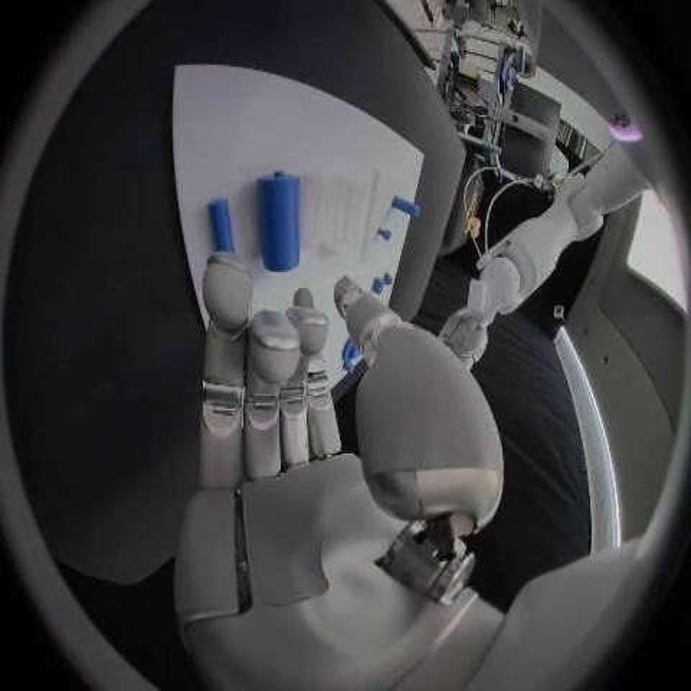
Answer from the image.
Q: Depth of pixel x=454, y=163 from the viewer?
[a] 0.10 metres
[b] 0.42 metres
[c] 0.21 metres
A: [b]
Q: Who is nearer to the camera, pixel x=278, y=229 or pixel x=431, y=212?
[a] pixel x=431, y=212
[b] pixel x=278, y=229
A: [b]
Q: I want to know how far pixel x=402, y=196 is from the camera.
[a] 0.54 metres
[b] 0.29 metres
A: [b]
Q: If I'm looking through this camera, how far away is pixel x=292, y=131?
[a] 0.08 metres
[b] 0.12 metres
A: [b]
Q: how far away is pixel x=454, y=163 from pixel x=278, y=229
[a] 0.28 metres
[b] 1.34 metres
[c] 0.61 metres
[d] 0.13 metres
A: [c]
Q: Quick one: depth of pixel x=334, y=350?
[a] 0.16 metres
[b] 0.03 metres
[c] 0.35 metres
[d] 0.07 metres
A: [c]
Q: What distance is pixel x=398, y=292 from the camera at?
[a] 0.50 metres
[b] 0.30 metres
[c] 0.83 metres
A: [a]
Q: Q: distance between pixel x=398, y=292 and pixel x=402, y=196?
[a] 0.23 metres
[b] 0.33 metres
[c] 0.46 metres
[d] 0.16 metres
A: [a]
